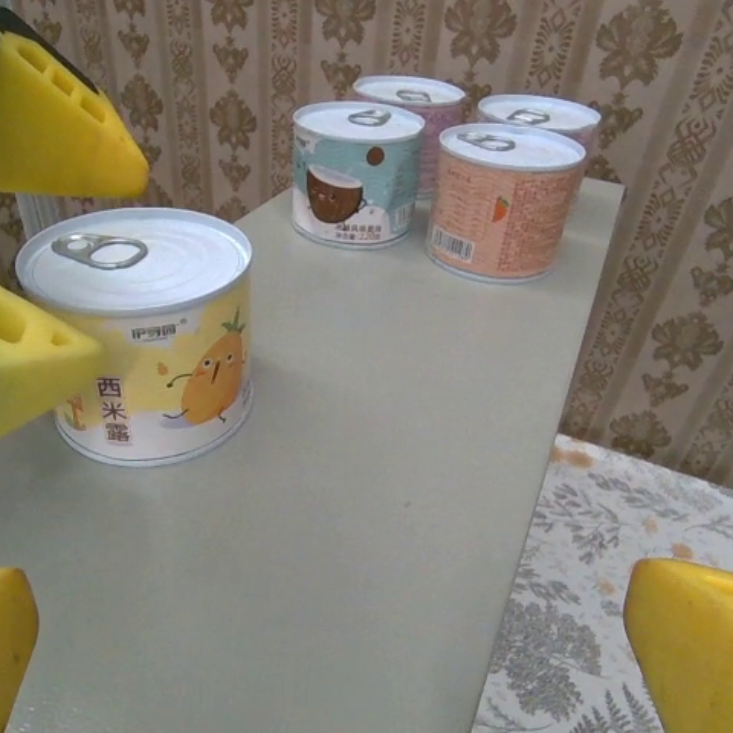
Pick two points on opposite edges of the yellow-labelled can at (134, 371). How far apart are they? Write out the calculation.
True size ≈ 9.5 cm
Edge pixels: (134, 208), (134, 464)
Size in the image = 464 − 208 = 256 px
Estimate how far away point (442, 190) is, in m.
0.32
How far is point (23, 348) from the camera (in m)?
0.14
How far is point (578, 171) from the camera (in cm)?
29.6
